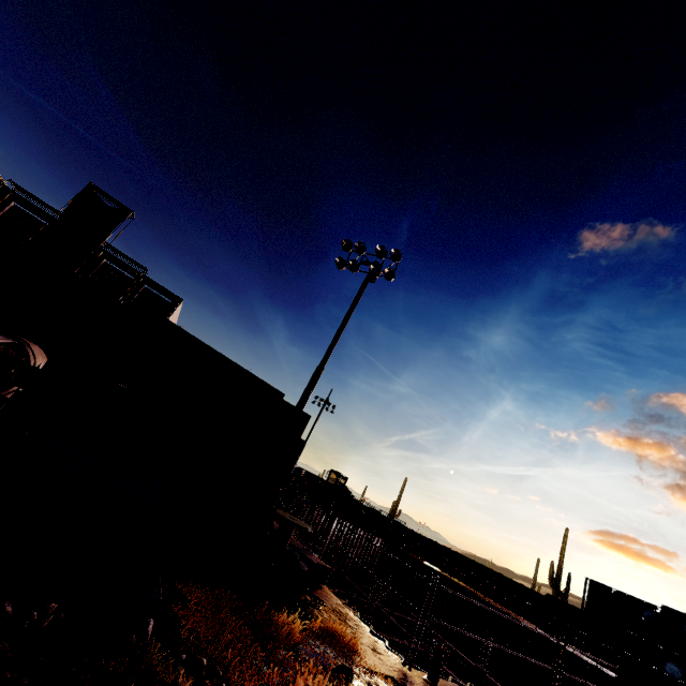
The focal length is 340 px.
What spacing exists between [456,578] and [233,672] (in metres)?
38.0

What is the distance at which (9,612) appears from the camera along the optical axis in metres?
2.56

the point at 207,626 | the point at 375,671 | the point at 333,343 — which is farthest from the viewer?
the point at 333,343

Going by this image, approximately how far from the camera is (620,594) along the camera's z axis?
2730cm

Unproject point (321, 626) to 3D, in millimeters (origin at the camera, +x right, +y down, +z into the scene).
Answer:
(-319, 4117, 4980)

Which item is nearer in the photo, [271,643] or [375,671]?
[271,643]

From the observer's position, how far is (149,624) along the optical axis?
3.06m

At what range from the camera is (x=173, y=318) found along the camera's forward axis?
126 ft

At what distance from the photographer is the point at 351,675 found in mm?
3951

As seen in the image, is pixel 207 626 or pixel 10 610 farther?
pixel 207 626

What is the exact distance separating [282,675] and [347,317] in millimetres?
11947

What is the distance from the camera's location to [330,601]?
6863 mm

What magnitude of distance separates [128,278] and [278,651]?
4128 centimetres

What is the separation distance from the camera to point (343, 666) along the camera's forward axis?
4.00 metres

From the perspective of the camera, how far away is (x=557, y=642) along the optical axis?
23.5 ft

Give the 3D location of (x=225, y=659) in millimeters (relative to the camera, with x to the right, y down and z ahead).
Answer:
(-1121, 3025, 3275)

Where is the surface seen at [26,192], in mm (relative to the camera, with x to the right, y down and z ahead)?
(-26982, -12829, 29219)

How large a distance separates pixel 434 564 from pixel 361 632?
36048 millimetres

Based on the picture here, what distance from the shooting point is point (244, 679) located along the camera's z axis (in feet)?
10.3

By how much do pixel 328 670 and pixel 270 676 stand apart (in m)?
1.05

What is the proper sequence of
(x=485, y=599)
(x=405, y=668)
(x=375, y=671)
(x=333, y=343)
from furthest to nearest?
(x=485, y=599)
(x=333, y=343)
(x=405, y=668)
(x=375, y=671)

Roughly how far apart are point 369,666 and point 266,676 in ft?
7.84

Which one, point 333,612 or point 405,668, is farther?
point 333,612
